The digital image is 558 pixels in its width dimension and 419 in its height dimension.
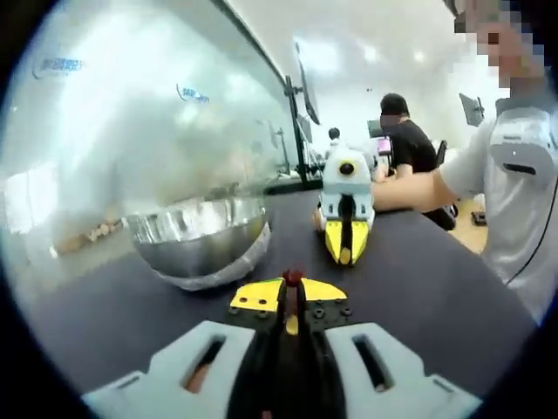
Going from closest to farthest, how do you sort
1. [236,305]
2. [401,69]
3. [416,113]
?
[236,305] → [401,69] → [416,113]

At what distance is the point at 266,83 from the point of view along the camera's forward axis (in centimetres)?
173.9

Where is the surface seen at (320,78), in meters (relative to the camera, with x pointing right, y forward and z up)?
(0.676, 2.867, 2.349)

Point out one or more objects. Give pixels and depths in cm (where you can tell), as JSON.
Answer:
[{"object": "glass wall", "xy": [131, 131]}, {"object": "red candy", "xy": [293, 278], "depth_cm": 12.6}, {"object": "black table", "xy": [418, 279], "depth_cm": 15.5}, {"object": "steel bowl", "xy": [200, 249], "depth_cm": 14.6}]

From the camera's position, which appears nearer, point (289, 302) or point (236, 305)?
point (236, 305)

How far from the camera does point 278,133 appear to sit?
6.880 feet

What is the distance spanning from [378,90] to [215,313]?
4.095m

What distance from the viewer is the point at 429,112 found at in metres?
2.619

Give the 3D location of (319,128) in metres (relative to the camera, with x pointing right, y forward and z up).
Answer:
(0.692, 3.408, 1.480)

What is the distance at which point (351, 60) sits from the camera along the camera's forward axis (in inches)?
89.03

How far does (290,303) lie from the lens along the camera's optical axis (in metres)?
0.171

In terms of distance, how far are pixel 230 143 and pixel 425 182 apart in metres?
1.052

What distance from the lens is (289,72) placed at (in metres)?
2.302

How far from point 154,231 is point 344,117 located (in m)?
3.727

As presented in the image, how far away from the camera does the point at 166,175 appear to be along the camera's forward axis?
1.952 feet

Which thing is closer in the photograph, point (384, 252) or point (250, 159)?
point (384, 252)

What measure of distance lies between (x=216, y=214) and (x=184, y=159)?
539mm

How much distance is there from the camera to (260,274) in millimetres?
240
